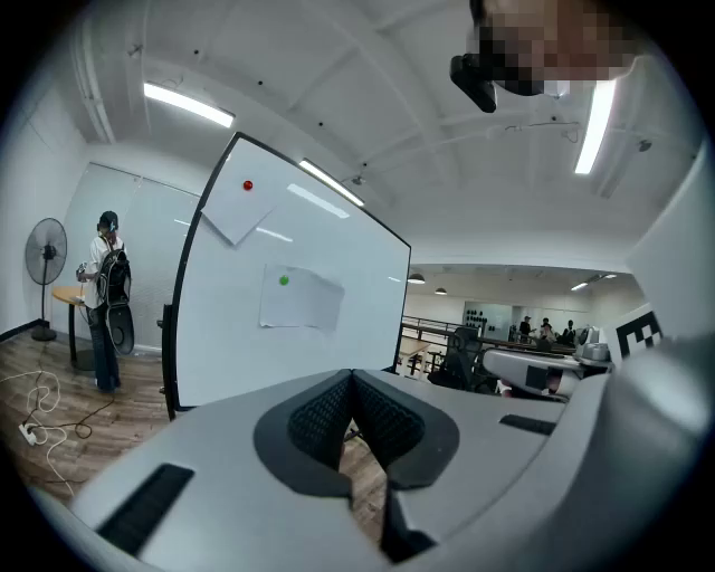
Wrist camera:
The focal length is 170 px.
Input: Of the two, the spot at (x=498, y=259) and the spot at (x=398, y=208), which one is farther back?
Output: The spot at (x=398, y=208).
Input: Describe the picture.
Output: A wide fisheye view past a gripper's dark jaws shows a whiteboard with two sheets of paper pinned to it, a person with a backpack standing near a fan on the left, and more people in the background on the right.
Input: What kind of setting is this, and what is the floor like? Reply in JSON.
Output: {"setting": "large indoor room", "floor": "wood-look planks"}
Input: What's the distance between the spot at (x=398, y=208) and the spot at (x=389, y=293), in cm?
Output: 355 cm.
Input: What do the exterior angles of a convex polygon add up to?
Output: Taking one at each vertex, they add up to 360 degrees.
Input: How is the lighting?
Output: The scene is brightly lit by long tube lights on the ceiling.
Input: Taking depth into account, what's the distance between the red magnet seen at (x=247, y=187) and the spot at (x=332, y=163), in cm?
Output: 294 cm.
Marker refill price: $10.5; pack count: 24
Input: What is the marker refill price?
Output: $10.5
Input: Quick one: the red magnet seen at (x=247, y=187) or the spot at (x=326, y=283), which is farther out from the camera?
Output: The spot at (x=326, y=283).
